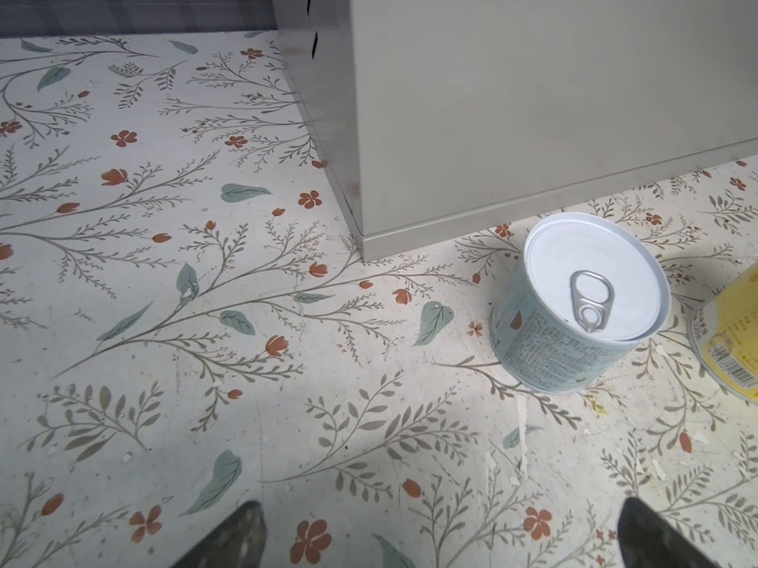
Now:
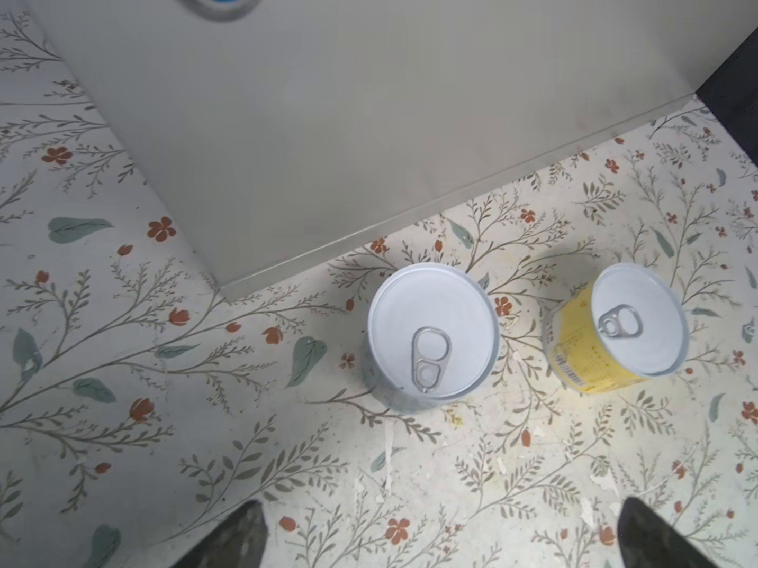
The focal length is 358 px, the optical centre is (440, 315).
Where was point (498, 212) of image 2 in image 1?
[621, 213]
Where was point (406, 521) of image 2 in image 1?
[548, 513]
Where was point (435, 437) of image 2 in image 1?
[574, 422]
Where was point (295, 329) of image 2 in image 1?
[423, 293]
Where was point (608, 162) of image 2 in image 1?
[733, 180]
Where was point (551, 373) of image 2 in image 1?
[705, 374]
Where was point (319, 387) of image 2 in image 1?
[446, 350]
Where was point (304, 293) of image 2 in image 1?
[432, 263]
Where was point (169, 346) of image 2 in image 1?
[307, 293]
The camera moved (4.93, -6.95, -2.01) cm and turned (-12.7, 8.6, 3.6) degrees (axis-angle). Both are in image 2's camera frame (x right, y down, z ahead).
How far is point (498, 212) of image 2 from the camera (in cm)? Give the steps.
Same point in image 1: (621, 213)
Lens distortion: small
With the camera's turn undone = (621, 213) rotated by (12.7, -8.6, -3.6) degrees = (562, 119)
Disparity in y = 119 - 212 = -93 px
Pixels from centre = 119 - 315 = -196 px
Depth = (focal length * move down - pixels from centre * move ahead) / disparity = (358 * (-6.95) - (-196) * (-2.01)) / (-93) = (-2488.1 - 393.96) / (-93) = -2882.06 / (-93) = 31.0 cm
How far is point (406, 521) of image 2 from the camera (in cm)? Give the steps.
Same point in image 1: (548, 513)
Lens distortion: small, but non-square pixels can throw off triangulation
Depth ≈ 21.6 cm
